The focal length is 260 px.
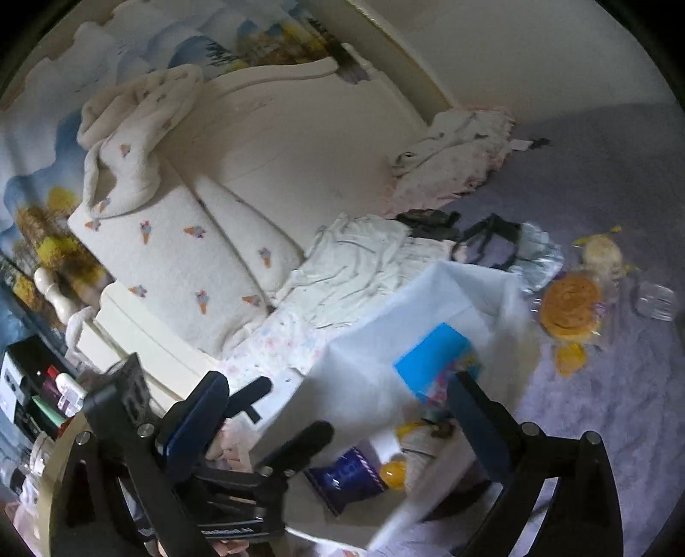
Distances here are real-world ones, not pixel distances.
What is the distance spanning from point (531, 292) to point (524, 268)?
36 mm

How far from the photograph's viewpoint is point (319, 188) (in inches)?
28.27

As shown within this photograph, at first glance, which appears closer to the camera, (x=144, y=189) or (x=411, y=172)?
(x=144, y=189)

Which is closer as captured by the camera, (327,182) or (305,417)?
(305,417)

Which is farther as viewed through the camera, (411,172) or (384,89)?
(384,89)

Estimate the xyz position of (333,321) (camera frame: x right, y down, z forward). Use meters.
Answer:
(-0.013, 0.043, 0.498)

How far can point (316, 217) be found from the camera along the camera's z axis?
71.2 cm

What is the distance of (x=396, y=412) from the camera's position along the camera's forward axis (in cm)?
33.6

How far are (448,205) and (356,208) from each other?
0.282 metres

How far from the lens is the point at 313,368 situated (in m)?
0.321

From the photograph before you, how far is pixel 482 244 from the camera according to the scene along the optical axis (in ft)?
1.480

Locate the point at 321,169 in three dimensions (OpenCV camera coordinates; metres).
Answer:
(-0.056, -0.380, 0.720)

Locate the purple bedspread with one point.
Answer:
(621, 407)

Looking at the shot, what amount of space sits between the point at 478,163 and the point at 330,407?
0.683 m

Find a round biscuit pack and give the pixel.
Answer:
[570, 306]

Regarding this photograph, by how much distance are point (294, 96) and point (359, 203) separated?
42.9cm

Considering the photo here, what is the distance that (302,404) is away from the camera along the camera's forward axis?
0.300 meters

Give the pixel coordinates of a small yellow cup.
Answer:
[570, 358]

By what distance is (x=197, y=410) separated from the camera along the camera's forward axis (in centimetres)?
7.5

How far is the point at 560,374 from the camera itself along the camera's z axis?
0.221m
